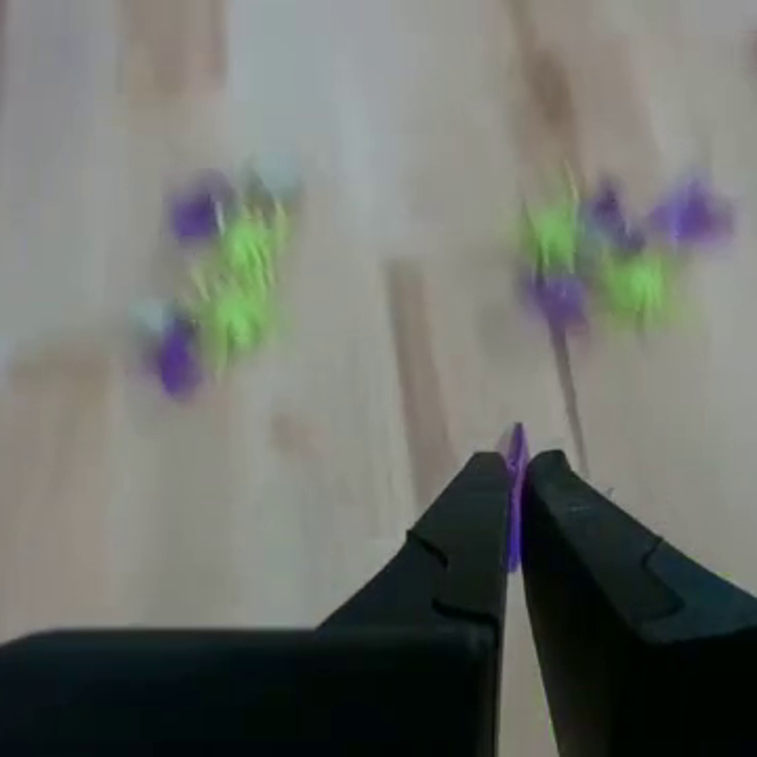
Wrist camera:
For a two-finger grasp, how wide is the small purple trinket located at (200, 207)?
0.9 in

What distance separates the small purple trinket located at (200, 207) from the camera?
(A) 4.2 in
(B) 8.5 in
B

